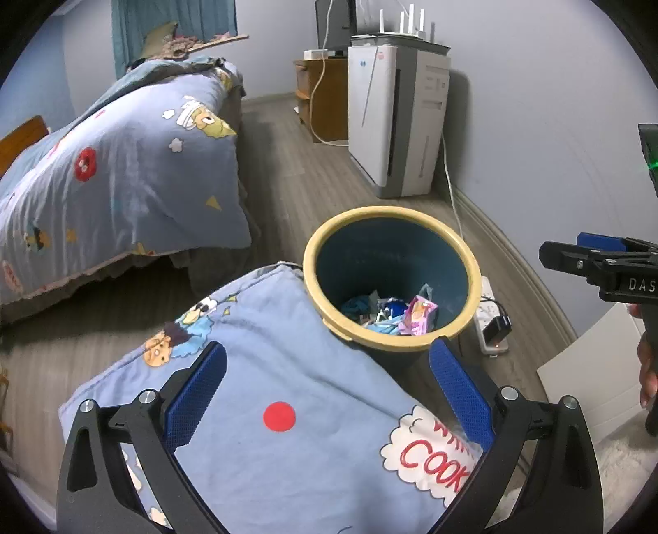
Estimate the camera's range to the point at x=421, y=311. Give it in inches. A rough figure will do. Answer in a sentence.

The distance between the lens and the point at x=421, y=311 is 16 inches.

Check whether the distance from the camera to the cartoon-print pillow at pixel x=263, y=394 exceeds 19 inches.

no

If you stretched a string from the point at x=292, y=239 straight to the cartoon-print pillow at pixel x=263, y=394, how long would it be? Give it in inches. A rough figure will do. Answer in a sentence.

The segment joining the point at x=292, y=239 and the cartoon-print pillow at pixel x=263, y=394 has a length of 22 inches.

What's the depth of the point at x=145, y=242 in this frame? Give it in inches. A rough figure will do. Answer in a sentence.

Relative to the camera, the point at x=145, y=242 sits at a depth of 17 inches.

